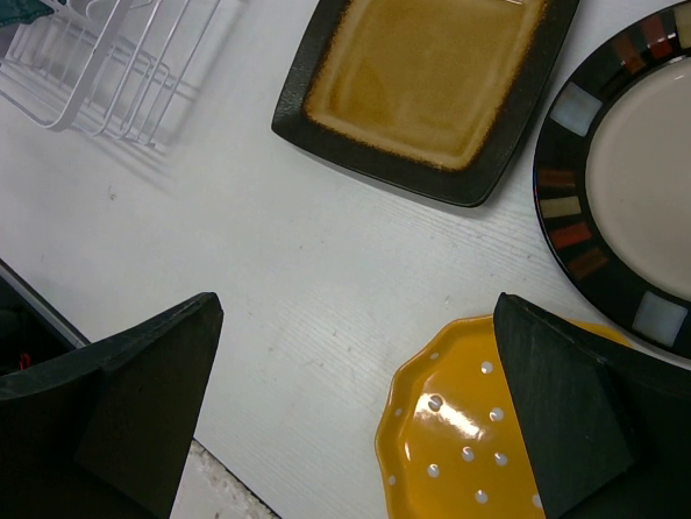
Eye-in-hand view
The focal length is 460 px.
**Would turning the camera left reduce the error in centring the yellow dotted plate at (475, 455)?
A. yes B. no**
B. no

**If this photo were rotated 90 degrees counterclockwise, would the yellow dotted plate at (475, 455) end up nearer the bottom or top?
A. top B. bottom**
A. top

